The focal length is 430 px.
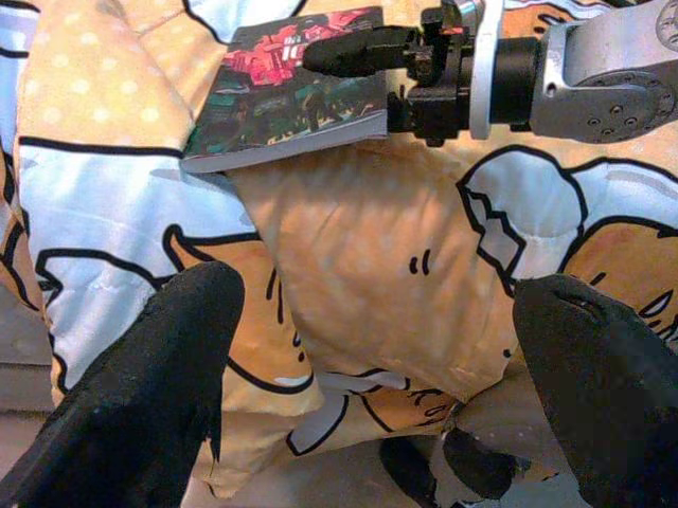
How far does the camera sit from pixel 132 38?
329 millimetres

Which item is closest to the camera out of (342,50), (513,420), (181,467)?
(181,467)

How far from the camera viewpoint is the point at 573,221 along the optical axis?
0.341m

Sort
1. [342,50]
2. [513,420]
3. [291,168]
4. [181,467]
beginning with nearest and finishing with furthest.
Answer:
[181,467] < [342,50] < [291,168] < [513,420]

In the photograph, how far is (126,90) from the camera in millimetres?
293

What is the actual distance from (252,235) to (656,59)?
253 mm

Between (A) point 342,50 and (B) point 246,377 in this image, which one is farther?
(B) point 246,377

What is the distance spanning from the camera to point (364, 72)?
0.896 feet

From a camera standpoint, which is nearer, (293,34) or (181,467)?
(181,467)

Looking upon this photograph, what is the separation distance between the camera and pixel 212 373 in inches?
3.23

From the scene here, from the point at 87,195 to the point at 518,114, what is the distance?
10.50 inches

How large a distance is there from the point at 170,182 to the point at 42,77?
0.120m

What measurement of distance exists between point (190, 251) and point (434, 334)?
22.3cm

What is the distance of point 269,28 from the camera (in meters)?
0.363

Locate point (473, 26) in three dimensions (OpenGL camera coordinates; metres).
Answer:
(0.074, 0.130, -0.244)

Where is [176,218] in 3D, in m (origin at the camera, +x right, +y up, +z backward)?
(-0.111, 0.025, -0.289)

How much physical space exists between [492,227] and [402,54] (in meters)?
0.155

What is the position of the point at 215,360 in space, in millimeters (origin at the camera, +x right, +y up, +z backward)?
(-25, -20, -84)

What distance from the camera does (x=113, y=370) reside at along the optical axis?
0.061 metres

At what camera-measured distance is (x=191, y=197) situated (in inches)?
11.41

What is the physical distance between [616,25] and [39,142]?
33.5cm

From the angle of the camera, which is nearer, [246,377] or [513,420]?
[246,377]

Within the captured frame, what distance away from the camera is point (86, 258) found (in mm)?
280
